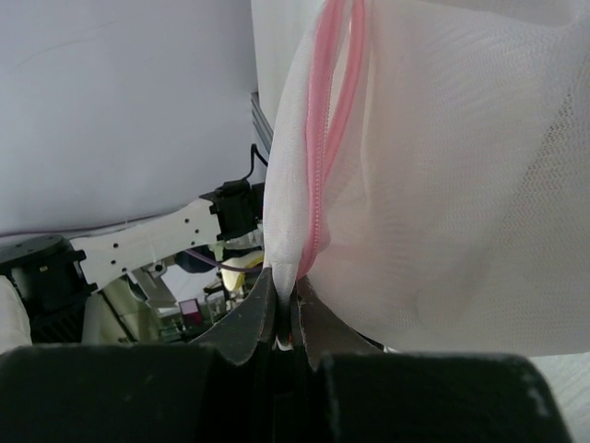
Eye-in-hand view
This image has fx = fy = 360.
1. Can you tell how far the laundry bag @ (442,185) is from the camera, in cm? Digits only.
18.8
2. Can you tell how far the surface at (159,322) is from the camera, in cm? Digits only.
502.4
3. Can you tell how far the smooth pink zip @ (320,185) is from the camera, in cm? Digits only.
11.1
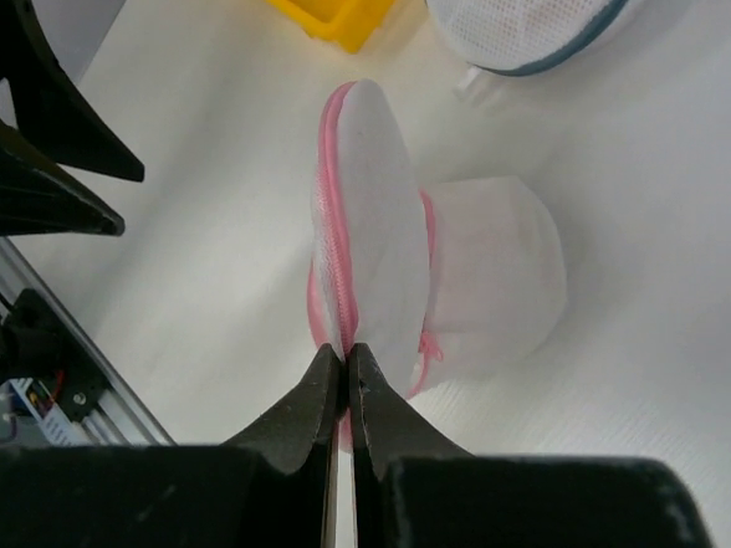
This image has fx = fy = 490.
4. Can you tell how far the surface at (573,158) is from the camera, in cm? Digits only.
40.9
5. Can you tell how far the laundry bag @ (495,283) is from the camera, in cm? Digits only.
39.6
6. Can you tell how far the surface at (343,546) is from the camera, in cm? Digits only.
11.5
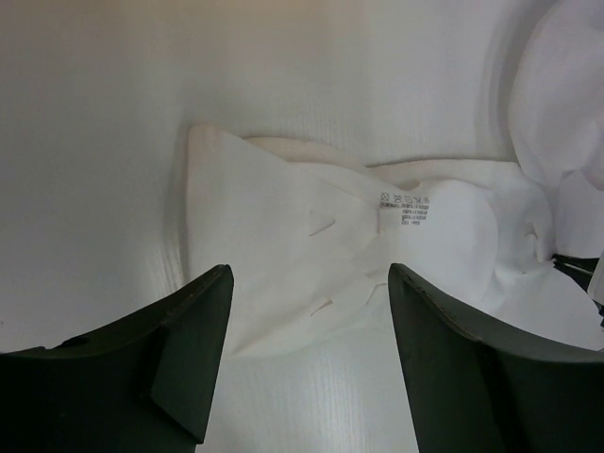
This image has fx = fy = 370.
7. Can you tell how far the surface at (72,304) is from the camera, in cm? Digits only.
20.7
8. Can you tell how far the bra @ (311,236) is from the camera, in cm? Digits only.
23.6
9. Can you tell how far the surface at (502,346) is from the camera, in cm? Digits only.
6.8
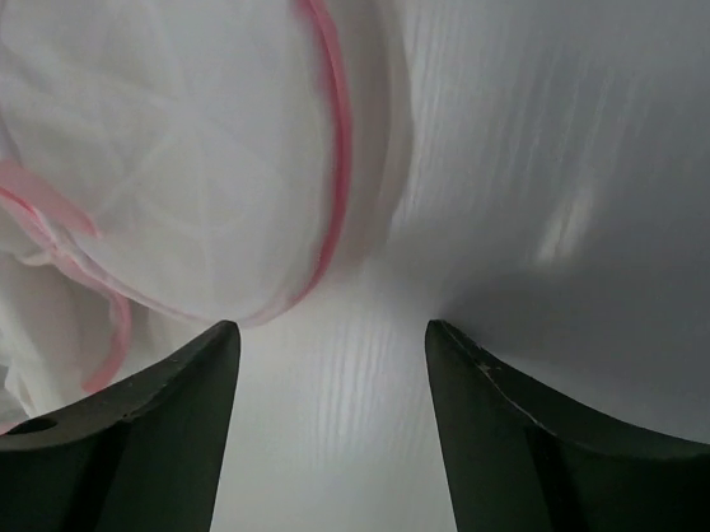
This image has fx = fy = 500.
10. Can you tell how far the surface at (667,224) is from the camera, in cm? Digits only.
10.0
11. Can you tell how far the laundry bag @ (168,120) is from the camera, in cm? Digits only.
17.4
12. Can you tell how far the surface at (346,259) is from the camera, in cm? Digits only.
15.7
